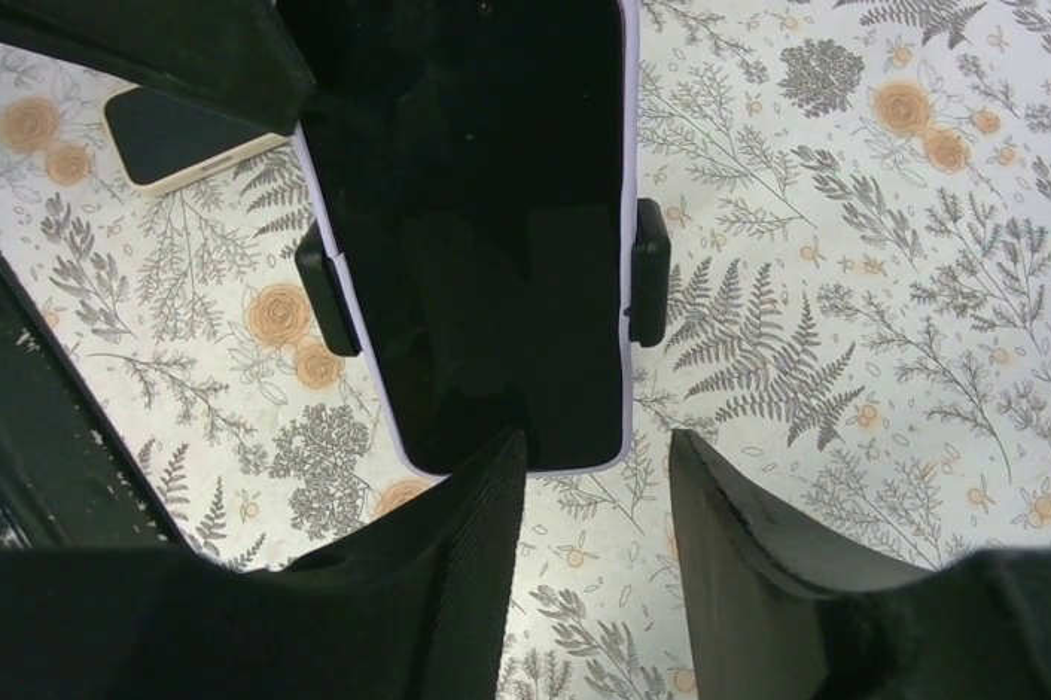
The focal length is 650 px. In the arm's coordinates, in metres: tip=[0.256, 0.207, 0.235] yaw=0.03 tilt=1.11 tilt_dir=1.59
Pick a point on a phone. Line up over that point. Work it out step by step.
Phone: pixel (466, 134)
Where the gripper would land: (596, 464)
Offset right in the image ~ -0.029 m
Offset up in the image ~ 0.064 m
Image right, in the arm's axes = (cos(yaw), sin(yaw)) = (cos(0.03), sin(0.03)) = (1.000, 0.030)
Image up, in the arm's axes = (-sin(yaw), cos(yaw)) = (-0.030, 1.000)
Move = offset right * image right + offset up * image up = -0.029 * (1.000, 0.030) + 0.064 * (-0.030, 1.000) = (-0.031, 0.063) m
Target = tip + move = (0.256, 0.207) + (-0.031, 0.063) = (0.225, 0.270) m
Length of the move = sqrt((-0.031)**2 + 0.063**2) = 0.070 m
Lined up before the move (within 0.02 m)? 0.070 >= 0.02, so no
